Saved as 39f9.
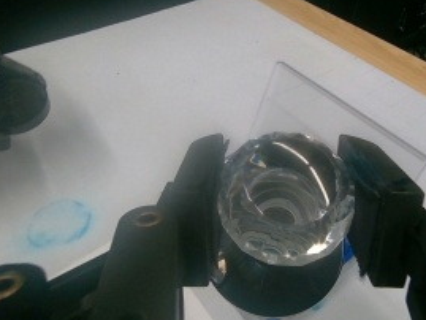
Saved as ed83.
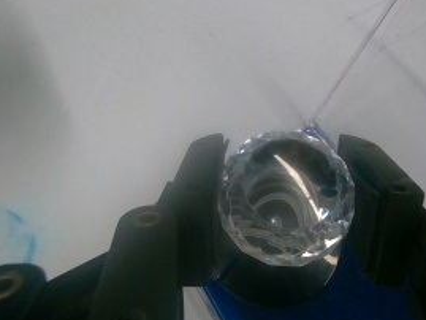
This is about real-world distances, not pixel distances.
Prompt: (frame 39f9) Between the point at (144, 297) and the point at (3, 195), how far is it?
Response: They're about 31.2 cm apart.

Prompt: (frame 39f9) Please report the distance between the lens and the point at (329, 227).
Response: It's roughly 7.7 cm from the lens.

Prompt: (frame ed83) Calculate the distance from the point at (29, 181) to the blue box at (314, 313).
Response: About 15.2 cm, straight-line.

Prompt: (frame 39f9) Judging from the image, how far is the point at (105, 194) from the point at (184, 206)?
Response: My estimate is 24.9 cm.

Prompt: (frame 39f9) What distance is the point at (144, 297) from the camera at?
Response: Maybe 5.4 cm.

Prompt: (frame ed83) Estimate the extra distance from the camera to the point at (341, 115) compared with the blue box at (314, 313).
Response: Around 4.9 cm deeper.

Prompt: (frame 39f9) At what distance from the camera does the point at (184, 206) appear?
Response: Maybe 7.6 cm.

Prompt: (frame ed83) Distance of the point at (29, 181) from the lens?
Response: 18.7 cm.

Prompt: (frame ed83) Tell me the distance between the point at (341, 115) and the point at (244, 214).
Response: Roughly 12.4 cm in a straight line.

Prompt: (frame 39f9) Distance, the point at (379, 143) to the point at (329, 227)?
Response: approx 16.5 cm

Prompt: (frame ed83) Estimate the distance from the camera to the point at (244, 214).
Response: The camera is 8.2 cm from the point at (244, 214).

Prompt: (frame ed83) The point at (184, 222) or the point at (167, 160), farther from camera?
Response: I'd go with the point at (167, 160).

